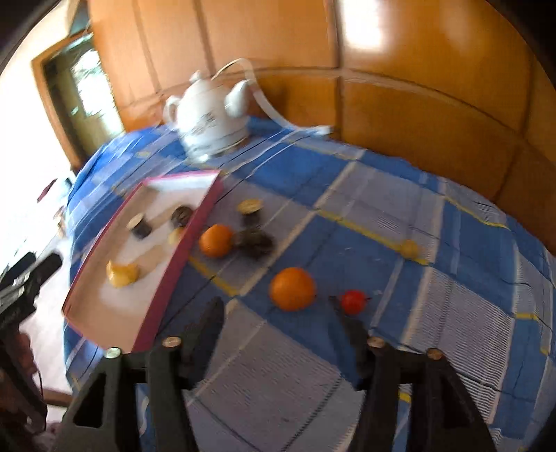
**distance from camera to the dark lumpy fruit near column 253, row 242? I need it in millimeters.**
223 mm

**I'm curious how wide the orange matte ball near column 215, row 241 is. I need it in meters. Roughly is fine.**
0.04 m

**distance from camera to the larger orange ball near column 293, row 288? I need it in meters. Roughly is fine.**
0.19 m

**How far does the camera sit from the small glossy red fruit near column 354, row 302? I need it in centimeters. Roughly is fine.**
18 cm

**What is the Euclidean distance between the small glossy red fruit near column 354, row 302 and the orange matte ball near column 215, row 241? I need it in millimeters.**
158 mm

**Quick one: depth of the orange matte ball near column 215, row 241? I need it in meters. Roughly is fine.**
0.23 m

